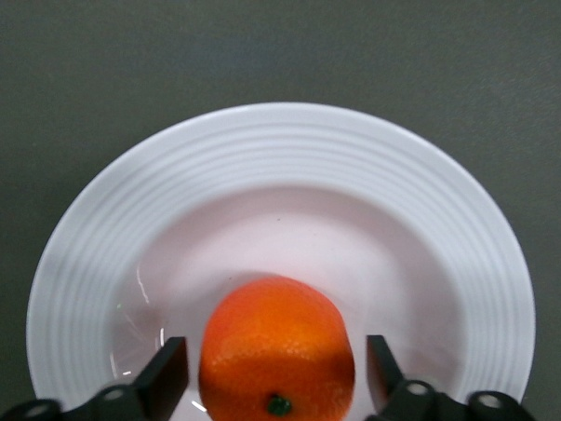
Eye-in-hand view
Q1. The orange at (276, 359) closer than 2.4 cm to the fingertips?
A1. No

